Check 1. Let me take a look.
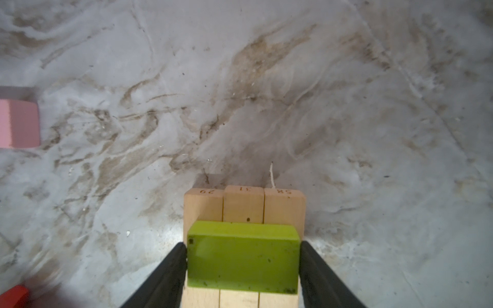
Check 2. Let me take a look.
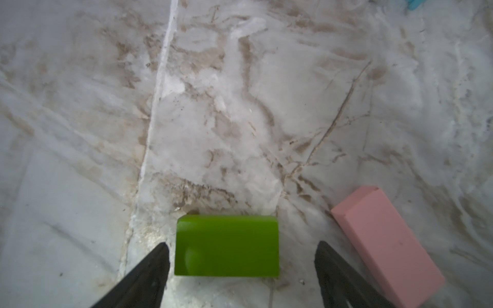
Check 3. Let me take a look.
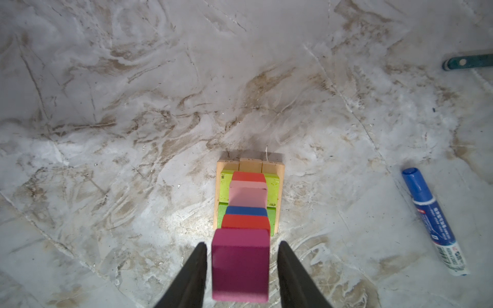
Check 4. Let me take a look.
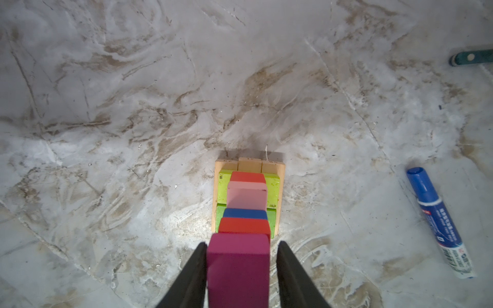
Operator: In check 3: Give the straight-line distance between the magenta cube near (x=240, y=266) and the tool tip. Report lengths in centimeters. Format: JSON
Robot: {"value_cm": 0.7}
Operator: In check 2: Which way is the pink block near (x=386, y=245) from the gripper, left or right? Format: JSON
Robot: {"value": "right"}
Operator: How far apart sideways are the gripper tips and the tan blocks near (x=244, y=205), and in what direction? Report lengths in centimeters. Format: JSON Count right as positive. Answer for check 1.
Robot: {"right_cm": 0.2}
